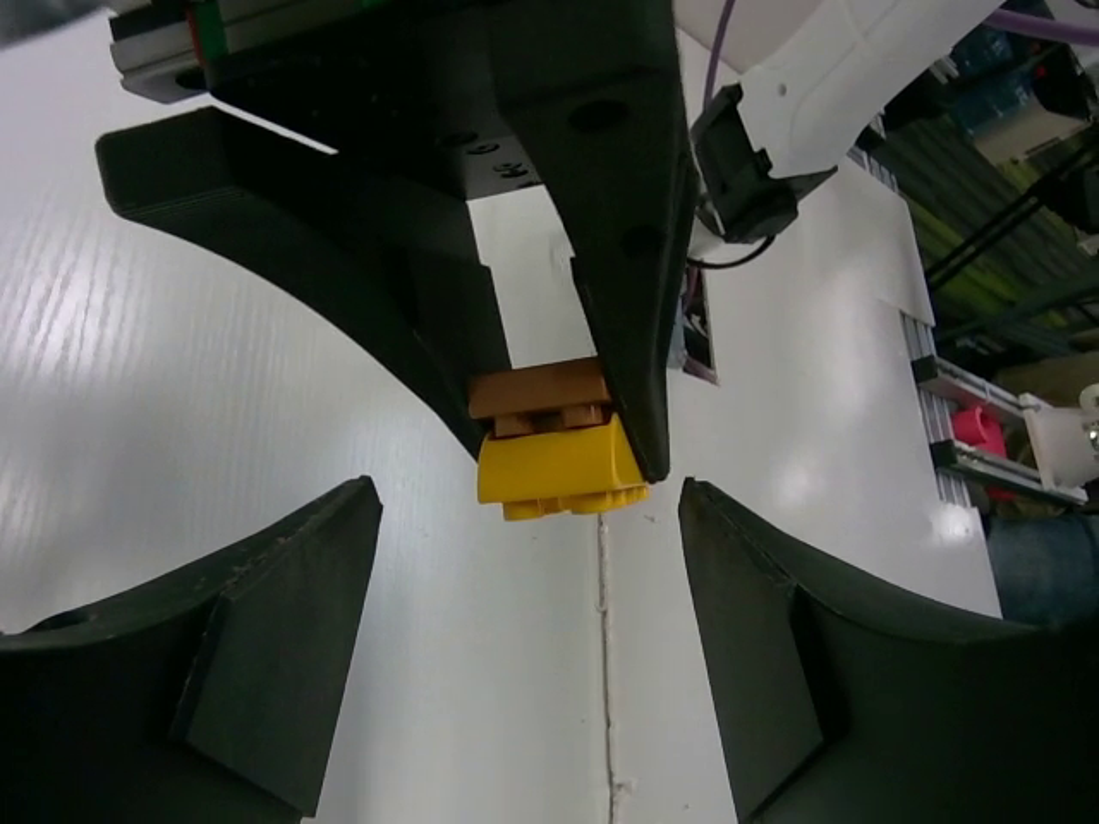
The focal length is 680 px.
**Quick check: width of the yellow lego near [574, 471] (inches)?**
Just about 0.7 inches.

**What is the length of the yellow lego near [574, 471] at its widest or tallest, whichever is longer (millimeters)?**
37 millimeters, roughly.

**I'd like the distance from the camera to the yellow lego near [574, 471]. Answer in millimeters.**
I'd estimate 150 millimeters.

